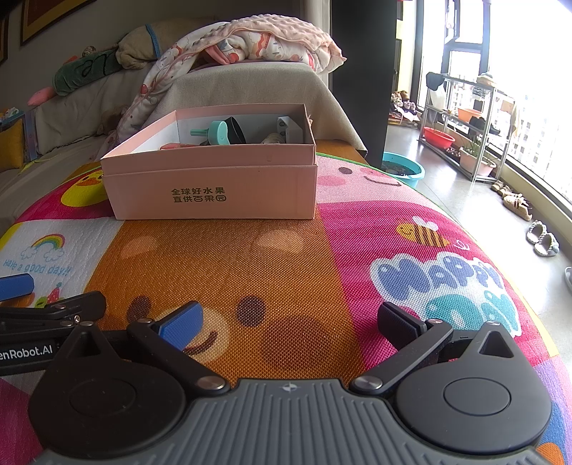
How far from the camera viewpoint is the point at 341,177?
0.299 m

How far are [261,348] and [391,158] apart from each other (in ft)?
5.102

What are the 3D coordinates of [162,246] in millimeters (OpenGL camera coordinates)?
(-104, -4, -202)

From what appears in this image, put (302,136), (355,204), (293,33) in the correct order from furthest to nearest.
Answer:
(293,33) > (302,136) > (355,204)

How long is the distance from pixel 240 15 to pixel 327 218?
1107 millimetres

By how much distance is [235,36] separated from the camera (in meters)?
0.361

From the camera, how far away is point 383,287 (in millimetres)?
170

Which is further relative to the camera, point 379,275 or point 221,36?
point 221,36

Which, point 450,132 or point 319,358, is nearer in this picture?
point 319,358

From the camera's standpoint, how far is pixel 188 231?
0.713 ft

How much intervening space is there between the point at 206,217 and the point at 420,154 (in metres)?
2.279

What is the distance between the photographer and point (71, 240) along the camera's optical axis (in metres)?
0.205

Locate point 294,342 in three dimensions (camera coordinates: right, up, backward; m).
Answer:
(0.003, -0.055, -0.139)

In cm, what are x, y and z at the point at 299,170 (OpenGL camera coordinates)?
(0.7, 5.5, -20.1)

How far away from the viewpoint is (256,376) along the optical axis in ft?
0.404

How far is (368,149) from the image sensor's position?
1016mm

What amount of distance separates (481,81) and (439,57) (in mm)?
1291

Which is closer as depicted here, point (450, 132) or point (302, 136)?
point (302, 136)

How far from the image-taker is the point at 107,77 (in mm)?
770

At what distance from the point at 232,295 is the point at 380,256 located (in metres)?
0.112

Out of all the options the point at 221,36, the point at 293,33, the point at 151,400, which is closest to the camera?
the point at 151,400

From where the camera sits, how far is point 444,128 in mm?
2190

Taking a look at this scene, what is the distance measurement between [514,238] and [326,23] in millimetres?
1440
